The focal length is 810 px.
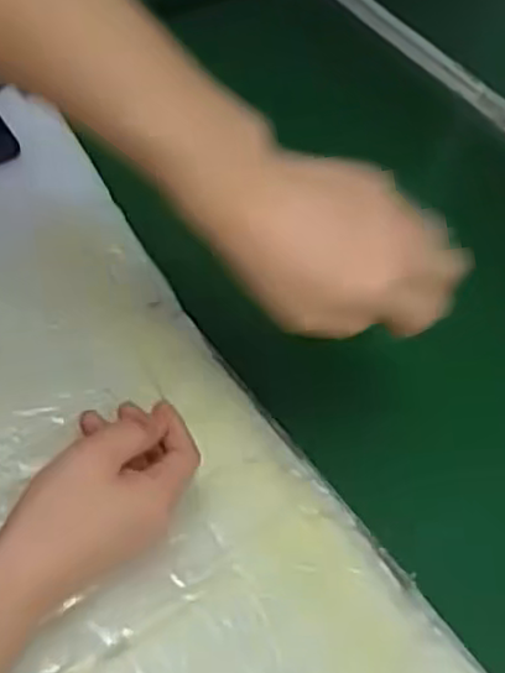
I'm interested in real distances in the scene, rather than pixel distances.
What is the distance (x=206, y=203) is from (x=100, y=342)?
0.223m

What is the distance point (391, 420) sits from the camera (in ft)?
2.704

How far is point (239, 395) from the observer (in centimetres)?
57.7

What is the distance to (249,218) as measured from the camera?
0.390 m

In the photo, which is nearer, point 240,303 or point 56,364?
point 56,364

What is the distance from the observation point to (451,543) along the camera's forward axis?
0.793m

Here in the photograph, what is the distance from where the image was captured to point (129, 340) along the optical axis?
1.911 feet

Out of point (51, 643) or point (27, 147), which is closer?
point (51, 643)

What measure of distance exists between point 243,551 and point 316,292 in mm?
188

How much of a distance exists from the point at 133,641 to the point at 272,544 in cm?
10.1

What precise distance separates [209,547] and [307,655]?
81 mm

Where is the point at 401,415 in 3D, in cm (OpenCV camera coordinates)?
(14.6, 7.6, 82.1)

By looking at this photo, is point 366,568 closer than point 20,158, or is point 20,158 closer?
point 366,568

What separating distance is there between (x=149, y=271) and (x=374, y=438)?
1.067 feet

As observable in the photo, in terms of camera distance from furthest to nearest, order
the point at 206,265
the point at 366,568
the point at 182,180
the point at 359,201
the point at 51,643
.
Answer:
1. the point at 206,265
2. the point at 366,568
3. the point at 51,643
4. the point at 359,201
5. the point at 182,180

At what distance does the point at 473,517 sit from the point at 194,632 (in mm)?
393

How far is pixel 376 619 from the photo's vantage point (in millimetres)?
499

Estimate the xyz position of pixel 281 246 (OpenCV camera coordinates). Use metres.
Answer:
(0.014, -0.044, 0.396)

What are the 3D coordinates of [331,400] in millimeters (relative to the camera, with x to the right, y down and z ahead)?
(79, 63, 840)

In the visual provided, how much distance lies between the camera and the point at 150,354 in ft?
1.897

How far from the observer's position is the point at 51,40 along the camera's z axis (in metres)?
0.336

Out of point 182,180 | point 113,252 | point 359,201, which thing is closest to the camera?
point 182,180

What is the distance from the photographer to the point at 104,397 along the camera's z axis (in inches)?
21.68
